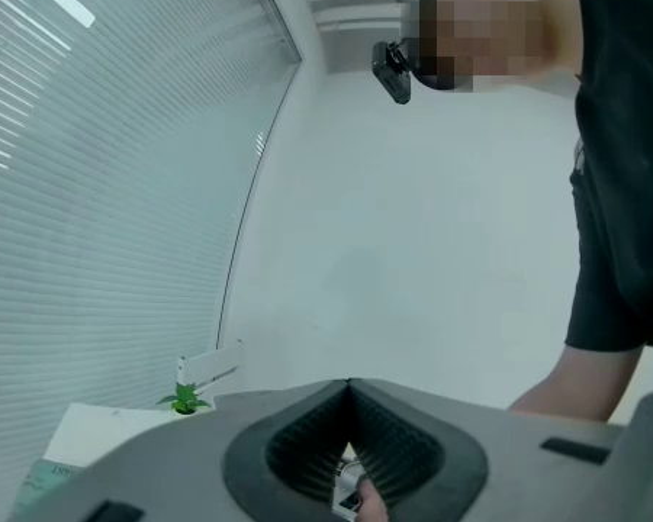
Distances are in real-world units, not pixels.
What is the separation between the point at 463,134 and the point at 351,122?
0.580m

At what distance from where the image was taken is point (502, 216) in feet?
2.523

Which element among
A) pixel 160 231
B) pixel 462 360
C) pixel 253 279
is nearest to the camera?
pixel 160 231

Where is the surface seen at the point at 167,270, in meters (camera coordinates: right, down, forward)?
(-0.504, 0.027, 0.615)

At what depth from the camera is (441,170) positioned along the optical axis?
88.2 centimetres

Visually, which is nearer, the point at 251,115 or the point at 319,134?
the point at 251,115

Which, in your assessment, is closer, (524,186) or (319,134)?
(524,186)

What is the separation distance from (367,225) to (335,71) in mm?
1124

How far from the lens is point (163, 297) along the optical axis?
0.607 meters

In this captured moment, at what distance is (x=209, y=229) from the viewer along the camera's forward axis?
74.8cm

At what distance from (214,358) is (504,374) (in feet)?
3.780

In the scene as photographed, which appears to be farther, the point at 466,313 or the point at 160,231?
the point at 466,313

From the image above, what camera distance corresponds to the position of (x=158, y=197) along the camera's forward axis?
55.6 cm

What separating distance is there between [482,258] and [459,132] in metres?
0.639

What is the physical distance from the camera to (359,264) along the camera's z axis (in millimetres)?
930

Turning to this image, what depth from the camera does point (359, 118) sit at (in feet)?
3.473

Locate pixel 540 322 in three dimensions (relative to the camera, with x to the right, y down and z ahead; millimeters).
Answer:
(881, 252, 649)

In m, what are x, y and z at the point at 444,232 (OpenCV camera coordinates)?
(0.495, -0.122, 0.840)

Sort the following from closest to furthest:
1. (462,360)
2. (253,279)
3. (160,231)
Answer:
(160,231), (462,360), (253,279)

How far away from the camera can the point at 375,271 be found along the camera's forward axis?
903mm

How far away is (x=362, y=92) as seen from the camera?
108.9cm

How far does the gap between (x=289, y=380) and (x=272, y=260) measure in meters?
0.583

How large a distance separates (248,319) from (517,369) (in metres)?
1.192
